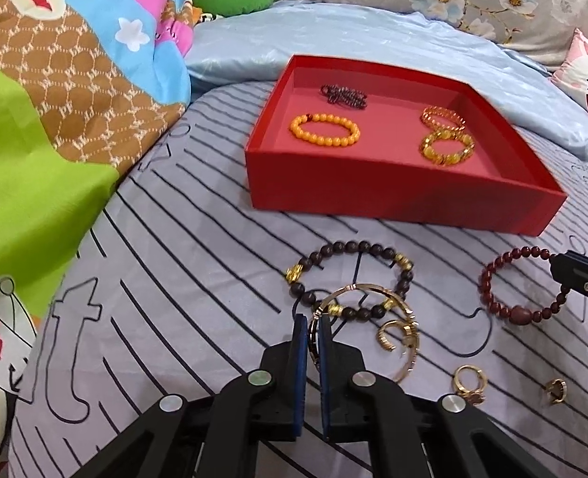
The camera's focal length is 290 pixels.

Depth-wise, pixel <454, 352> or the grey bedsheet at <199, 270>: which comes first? pixel <454, 352>
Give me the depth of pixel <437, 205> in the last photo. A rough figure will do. about 176 mm
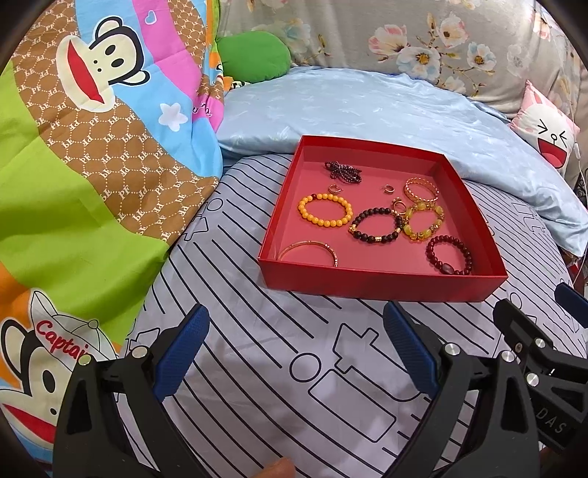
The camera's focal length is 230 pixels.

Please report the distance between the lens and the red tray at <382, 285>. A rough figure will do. about 177 mm
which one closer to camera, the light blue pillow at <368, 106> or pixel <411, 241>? pixel <411, 241>
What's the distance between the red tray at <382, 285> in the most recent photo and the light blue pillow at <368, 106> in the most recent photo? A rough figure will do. about 481 mm
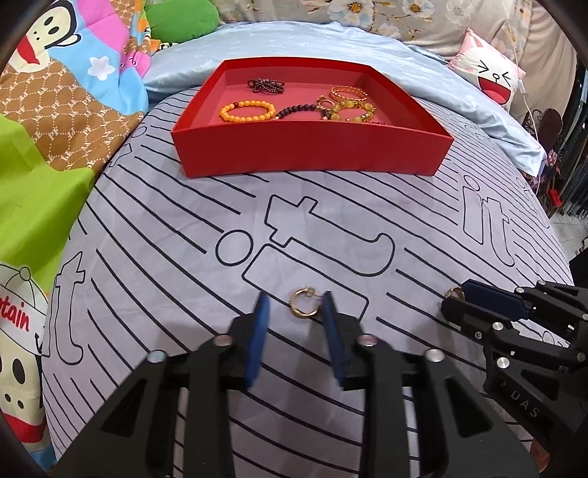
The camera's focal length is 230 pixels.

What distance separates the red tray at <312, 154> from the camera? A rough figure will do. about 170 mm
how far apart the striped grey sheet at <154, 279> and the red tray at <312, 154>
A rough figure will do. about 149 mm
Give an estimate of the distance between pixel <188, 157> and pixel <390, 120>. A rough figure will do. about 252 mm
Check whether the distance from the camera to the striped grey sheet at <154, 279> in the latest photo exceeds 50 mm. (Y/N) Y
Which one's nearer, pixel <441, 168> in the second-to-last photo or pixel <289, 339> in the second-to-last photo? pixel <289, 339> in the second-to-last photo
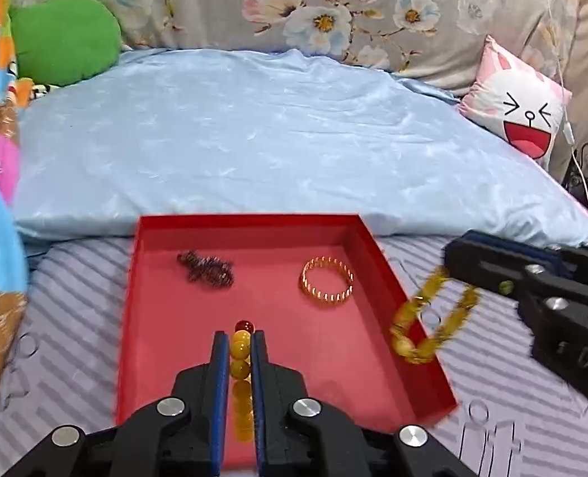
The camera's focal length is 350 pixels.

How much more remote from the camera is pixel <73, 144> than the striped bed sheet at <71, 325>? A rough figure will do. about 165 mm
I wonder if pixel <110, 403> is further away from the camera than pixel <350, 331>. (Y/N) N
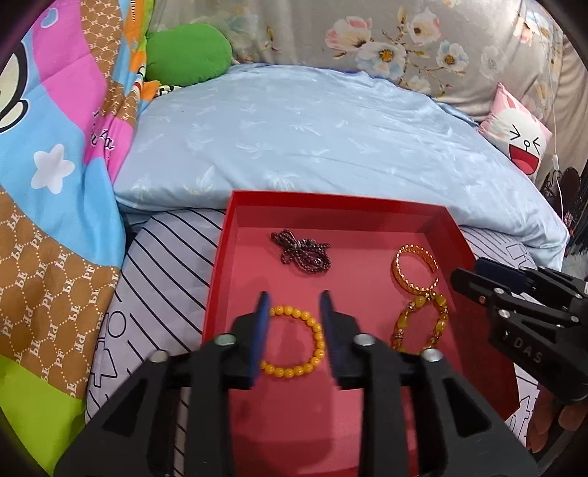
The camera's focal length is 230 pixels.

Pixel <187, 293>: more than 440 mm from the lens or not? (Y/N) N
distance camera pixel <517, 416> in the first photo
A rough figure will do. about 103 mm
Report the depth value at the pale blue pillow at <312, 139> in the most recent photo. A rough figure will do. about 312 mm
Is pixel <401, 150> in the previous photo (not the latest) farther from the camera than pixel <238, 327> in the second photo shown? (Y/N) Y
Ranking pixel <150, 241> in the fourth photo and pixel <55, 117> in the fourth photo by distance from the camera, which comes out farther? pixel <55, 117> in the fourth photo
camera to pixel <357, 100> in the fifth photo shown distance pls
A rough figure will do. about 527 mm
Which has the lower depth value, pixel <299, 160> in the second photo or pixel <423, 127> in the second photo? pixel <299, 160> in the second photo
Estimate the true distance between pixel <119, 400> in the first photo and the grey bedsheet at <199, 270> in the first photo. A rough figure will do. about 91 mm
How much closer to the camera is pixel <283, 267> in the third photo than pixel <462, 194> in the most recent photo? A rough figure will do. 138 mm
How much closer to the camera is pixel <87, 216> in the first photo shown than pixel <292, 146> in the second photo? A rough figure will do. 171 mm
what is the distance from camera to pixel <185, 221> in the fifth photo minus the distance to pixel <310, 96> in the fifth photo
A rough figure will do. about -243 mm
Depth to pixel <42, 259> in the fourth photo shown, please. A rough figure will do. about 315 mm
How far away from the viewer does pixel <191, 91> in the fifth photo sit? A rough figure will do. about 478 mm
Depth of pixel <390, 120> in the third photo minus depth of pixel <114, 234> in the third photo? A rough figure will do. about 111 mm
